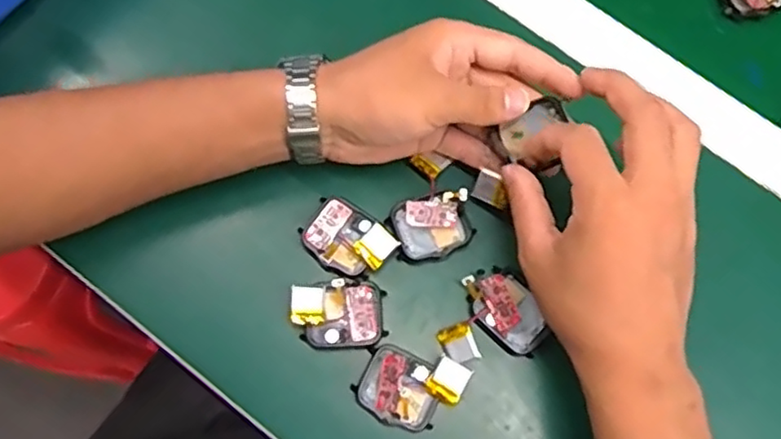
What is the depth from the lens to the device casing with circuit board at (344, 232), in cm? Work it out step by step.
Edges: (313, 215), (381, 266)
Actual span across the line of sight ≈ 4.9 cm
Span in the image = √((381 - 313)² + (266 - 215)²) = 85 px
Focal length ≈ 640 px
Distance from the camera = focal length × actual span / span in the image = 640 × 4.9 / 85 = 36.9 cm
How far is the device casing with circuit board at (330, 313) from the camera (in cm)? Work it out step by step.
Edges: (289, 314), (382, 314)
Actual span across the line of sight ≈ 5.2 cm
Span in the image = 382 - 289 = 93 px
Distance from the camera = focal length × actual span / span in the image = 640 × 5.2 / 93 = 35.8 cm
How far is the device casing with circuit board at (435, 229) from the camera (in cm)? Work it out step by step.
Edges: (393, 232), (467, 219)
Actual span across the line of sight ≈ 4.5 cm
Span in the image = √((467 - 393)² + (232 - 219)²) = 75 px
Distance from the camera = focal length × actual span / span in the image = 640 × 4.5 / 75 = 38.4 cm
